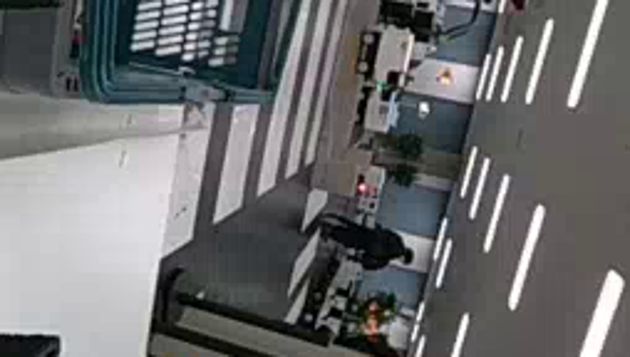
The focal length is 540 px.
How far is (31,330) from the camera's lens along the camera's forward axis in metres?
0.464

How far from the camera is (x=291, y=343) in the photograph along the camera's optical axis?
320.7 centimetres

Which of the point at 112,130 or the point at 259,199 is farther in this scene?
the point at 259,199

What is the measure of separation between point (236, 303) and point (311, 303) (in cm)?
464.2

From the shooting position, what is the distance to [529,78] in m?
8.640

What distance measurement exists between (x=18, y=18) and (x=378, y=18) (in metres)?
9.261

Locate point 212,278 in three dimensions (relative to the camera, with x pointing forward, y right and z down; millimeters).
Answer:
(3643, -709, 687)

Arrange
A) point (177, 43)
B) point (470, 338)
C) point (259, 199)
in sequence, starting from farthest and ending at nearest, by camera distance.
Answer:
1. point (470, 338)
2. point (259, 199)
3. point (177, 43)

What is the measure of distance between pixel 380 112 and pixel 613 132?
15.518ft

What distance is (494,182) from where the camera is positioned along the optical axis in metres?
9.341

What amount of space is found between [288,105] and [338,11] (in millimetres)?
1765

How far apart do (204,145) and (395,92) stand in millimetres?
6818

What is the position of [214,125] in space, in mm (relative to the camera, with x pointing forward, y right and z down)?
(2947, -561, -296)

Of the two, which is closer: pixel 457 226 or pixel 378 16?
pixel 378 16

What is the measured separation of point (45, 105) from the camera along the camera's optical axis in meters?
0.417

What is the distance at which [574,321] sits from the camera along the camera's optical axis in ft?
15.122

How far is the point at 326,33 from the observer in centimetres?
542.0

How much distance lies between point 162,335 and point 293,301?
5.073 metres

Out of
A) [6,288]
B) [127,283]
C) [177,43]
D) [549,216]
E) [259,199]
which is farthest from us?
[549,216]

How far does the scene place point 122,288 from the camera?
630 mm

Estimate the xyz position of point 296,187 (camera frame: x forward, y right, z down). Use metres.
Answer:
(5.871, -0.216, 0.093)

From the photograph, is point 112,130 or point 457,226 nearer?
point 112,130

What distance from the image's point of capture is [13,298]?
1.412ft
